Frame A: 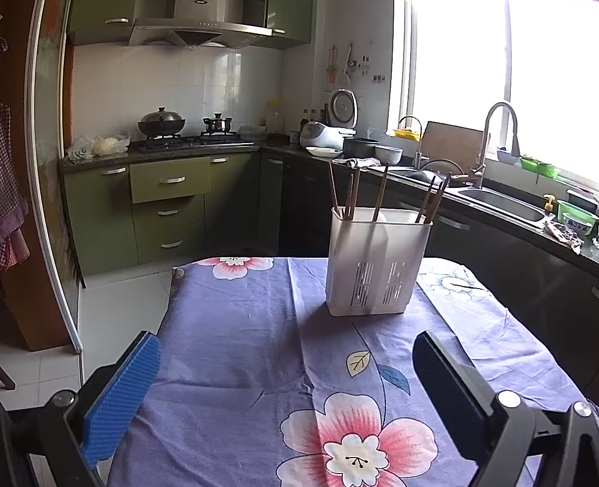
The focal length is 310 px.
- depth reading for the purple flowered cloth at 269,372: 0.35 m.
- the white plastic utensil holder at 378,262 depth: 0.43 m.
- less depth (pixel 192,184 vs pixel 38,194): Pixel 38,194.
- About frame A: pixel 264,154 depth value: 1.94 m.
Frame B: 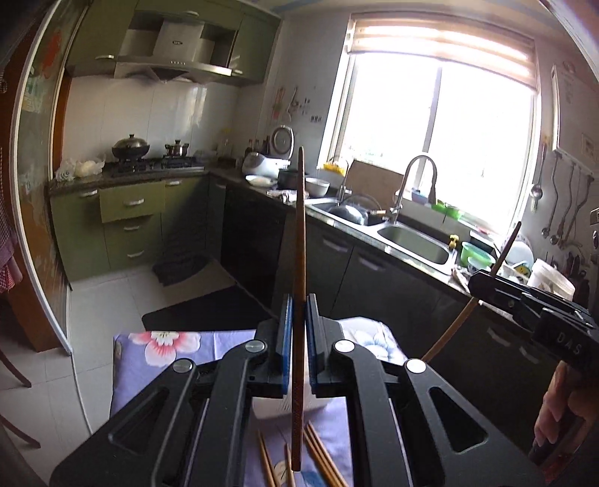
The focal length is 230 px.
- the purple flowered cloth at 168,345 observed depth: 0.38 m.
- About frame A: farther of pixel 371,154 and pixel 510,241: Pixel 371,154.
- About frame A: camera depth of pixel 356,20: 1.74 m.
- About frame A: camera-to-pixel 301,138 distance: 1.82 m.
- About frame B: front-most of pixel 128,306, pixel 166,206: Pixel 128,306.
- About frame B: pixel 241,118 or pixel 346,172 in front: Pixel 346,172.
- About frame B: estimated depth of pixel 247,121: 1.96 m.
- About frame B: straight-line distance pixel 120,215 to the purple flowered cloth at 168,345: 1.27 m.
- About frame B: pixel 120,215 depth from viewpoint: 1.18 m.
